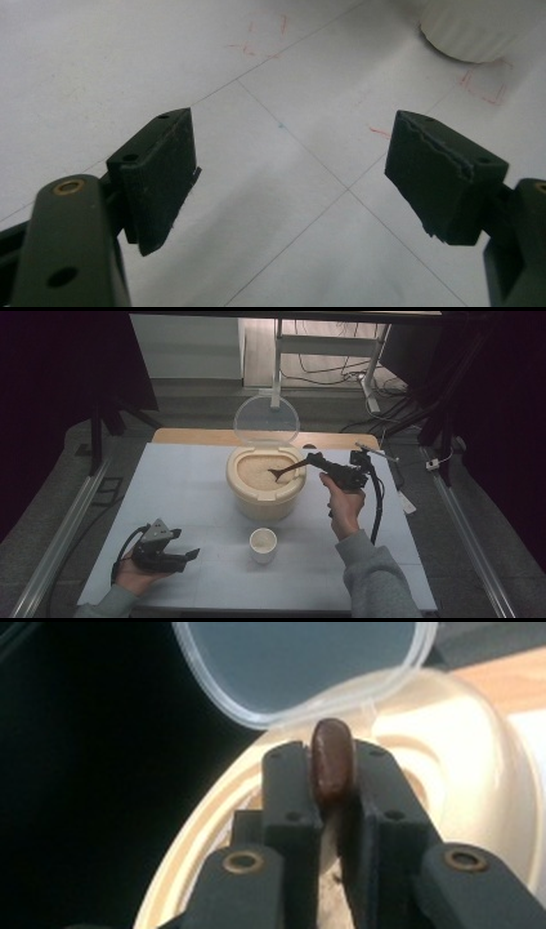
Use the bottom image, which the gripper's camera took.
Prompt: Which is at less depth: the container @ (x=471, y=764) or the spoon handle @ (x=331, y=763)?
Response: The spoon handle.

Prompt: Depth check: which is nearer the camera, point (x=487, y=683) or point (x=358, y=774)?
Response: Point (x=358, y=774).

Prompt: The container @ (x=471, y=764) from the spoon handle @ (x=331, y=763), distance in mm?
Response: 85 mm.

Prompt: Now determine: point (x=225, y=810) or point (x=372, y=687), which is farther from the camera?
Response: Point (x=225, y=810).

Prompt: Which is the more distant of point (x=448, y=907) and point (x=335, y=650)?
Response: Point (x=335, y=650).

Prompt: how far away is point (x=487, y=683) from point (x=335, y=650)
(Unit: mm)
Response: 287 mm.

Prompt: From point (x=358, y=774), how far is point (x=393, y=733) in mm?
Response: 109 mm.

